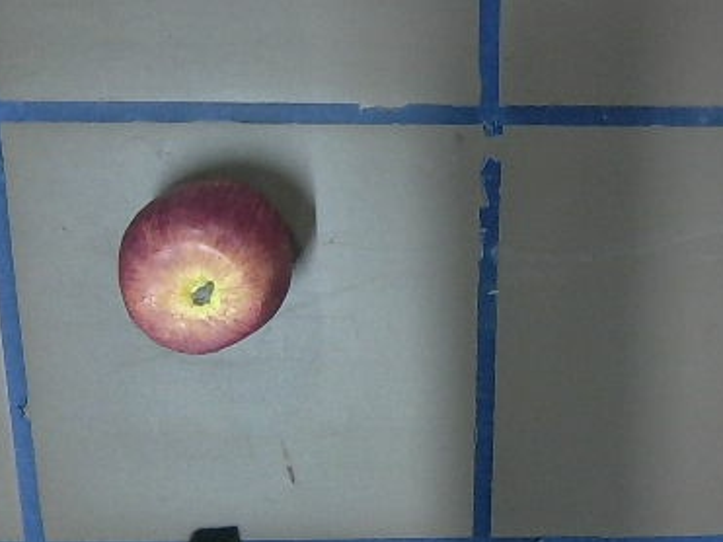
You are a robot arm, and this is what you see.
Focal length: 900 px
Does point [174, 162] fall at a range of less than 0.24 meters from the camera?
No

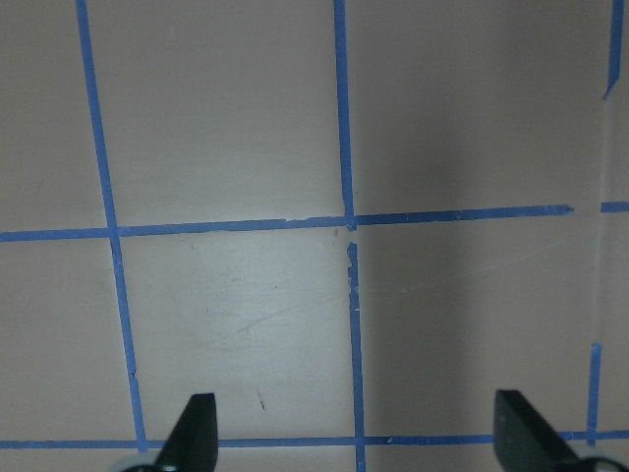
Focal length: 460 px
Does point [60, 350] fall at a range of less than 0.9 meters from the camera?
Yes

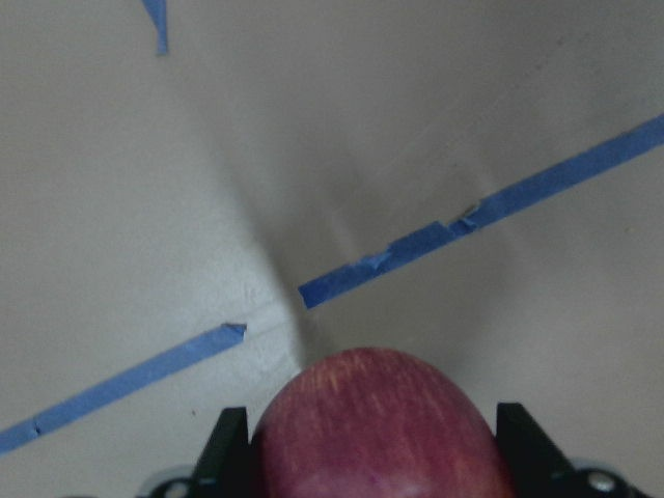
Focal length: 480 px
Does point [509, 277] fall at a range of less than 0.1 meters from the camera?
No

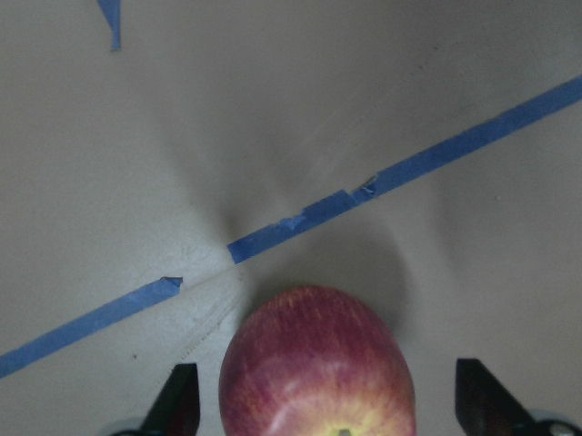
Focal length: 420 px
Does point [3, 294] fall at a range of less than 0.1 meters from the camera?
No

